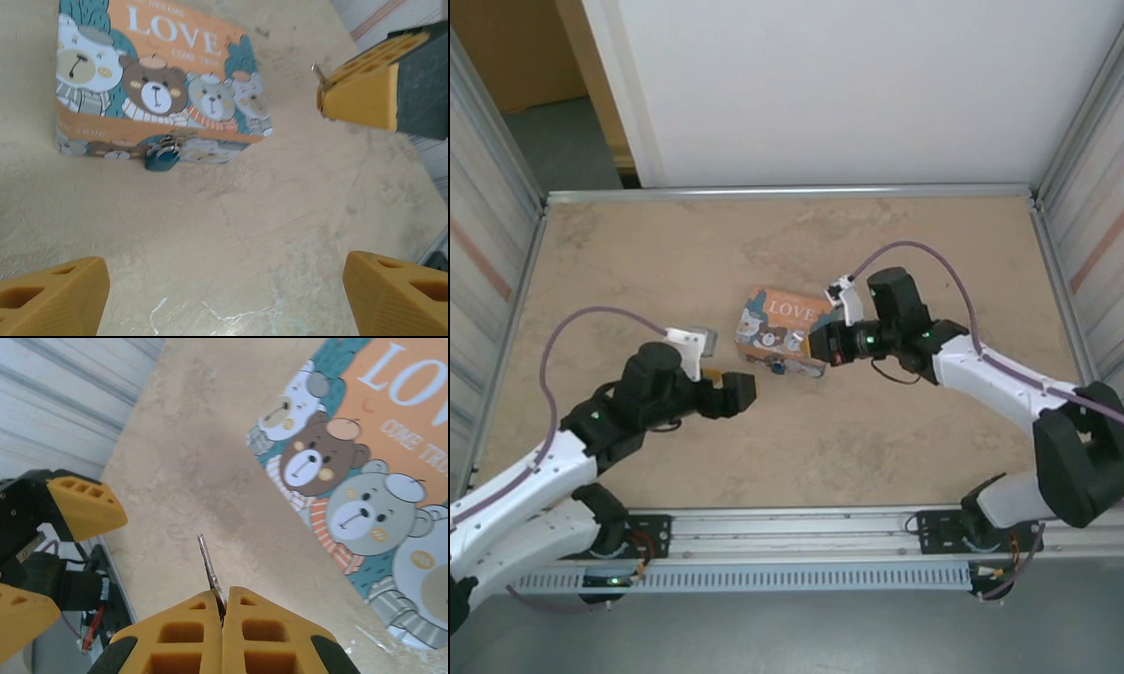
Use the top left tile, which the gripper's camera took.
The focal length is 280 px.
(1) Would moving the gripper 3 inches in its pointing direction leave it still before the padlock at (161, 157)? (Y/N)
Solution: Y
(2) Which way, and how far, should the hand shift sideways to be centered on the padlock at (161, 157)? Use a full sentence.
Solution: The lateral shift required before the jaws line up with the padlock at (161, 157) is 2.2 inches left.
